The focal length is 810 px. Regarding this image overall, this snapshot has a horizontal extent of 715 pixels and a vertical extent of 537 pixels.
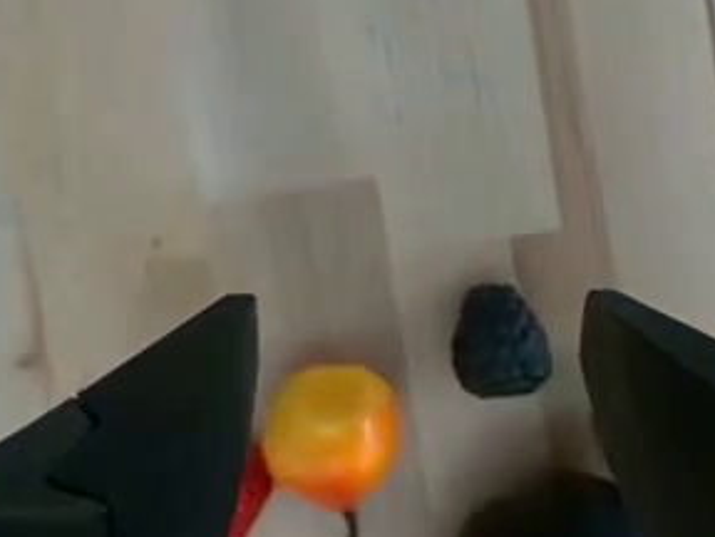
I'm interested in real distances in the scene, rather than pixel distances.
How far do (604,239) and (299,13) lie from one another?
0.09 metres

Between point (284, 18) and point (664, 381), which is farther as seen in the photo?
point (284, 18)

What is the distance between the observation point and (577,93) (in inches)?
7.68

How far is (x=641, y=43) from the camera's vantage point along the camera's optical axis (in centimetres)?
19.4

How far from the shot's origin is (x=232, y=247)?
7.85 inches

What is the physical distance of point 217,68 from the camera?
19.4 centimetres

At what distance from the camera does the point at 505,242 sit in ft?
0.66

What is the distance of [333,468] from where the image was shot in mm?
185

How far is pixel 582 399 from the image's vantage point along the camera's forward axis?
0.672 ft

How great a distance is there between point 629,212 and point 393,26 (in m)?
0.07

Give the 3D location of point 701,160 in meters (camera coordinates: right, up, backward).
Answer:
(0.085, 0.027, -0.197)

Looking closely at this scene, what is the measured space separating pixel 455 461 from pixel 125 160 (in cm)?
11.0

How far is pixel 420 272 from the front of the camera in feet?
0.66

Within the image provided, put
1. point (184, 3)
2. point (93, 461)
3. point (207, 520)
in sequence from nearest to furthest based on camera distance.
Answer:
point (93, 461)
point (207, 520)
point (184, 3)

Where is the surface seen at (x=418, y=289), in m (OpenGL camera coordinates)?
(0.015, -0.005, -0.201)

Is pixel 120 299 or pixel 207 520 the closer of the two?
pixel 207 520

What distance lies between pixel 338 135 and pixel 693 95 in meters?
0.09

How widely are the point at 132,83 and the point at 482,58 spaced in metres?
0.09

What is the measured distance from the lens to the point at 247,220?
0.652ft

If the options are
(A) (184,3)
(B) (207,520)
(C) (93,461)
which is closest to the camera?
(C) (93,461)

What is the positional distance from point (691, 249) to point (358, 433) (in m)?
0.09

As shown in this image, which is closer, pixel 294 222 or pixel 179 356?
pixel 179 356

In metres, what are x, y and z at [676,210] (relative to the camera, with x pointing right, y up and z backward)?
(0.079, 0.015, -0.199)
